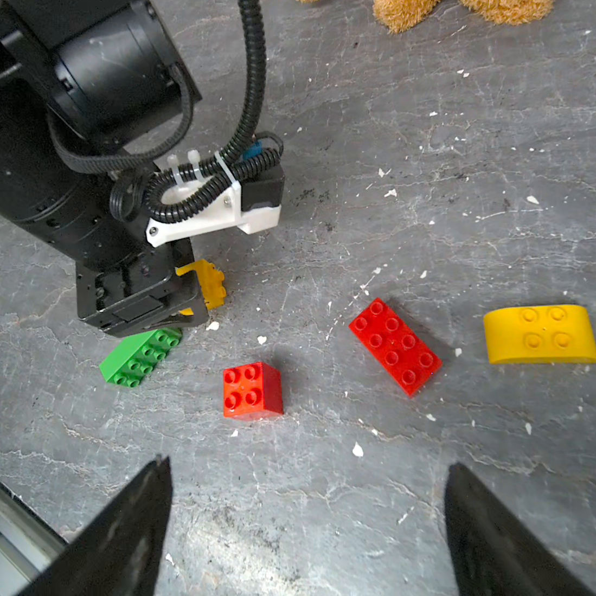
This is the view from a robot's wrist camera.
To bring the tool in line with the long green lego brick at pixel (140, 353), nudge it left.
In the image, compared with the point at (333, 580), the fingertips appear higher.
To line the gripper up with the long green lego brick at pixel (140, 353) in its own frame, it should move 15.0 centimetres left and 11.1 centimetres down.
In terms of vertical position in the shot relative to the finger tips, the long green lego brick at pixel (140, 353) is further up.
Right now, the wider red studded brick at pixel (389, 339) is 17.9 centimetres from the gripper tips.
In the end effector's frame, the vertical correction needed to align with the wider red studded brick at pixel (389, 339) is 7.1 centimetres down.
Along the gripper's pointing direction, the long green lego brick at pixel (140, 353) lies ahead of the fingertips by 18.9 centimetres.
